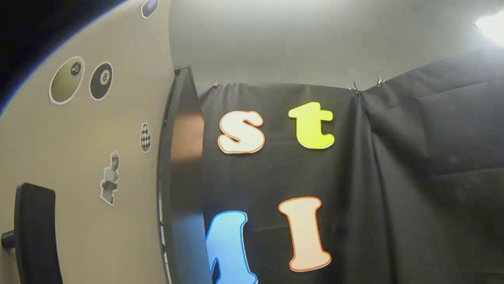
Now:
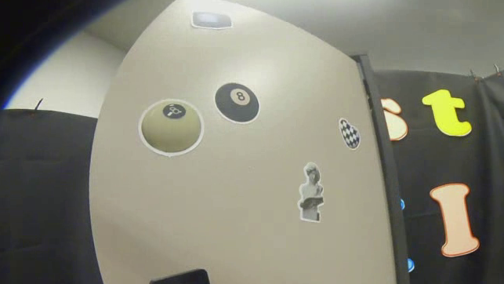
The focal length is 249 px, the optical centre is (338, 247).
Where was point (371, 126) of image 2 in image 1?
[159, 134]
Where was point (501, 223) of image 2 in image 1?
[360, 236]
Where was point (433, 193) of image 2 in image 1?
[282, 207]
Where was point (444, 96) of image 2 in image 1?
[312, 109]
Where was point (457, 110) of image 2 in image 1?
[323, 122]
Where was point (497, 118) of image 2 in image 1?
[366, 130]
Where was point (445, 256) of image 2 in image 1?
[293, 271]
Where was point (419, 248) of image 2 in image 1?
[264, 262]
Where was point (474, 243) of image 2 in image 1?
[326, 257]
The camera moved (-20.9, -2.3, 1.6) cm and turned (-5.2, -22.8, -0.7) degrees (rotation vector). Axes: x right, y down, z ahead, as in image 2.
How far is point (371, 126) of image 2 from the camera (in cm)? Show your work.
Same point in image 1: (159, 134)
Lens distortion: too large to triangulate
Depth by eye ≈ 34.2 cm
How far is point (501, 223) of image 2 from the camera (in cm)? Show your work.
Same point in image 1: (360, 236)
Lens distortion: too large to triangulate
Depth by eye ≈ 86.5 cm
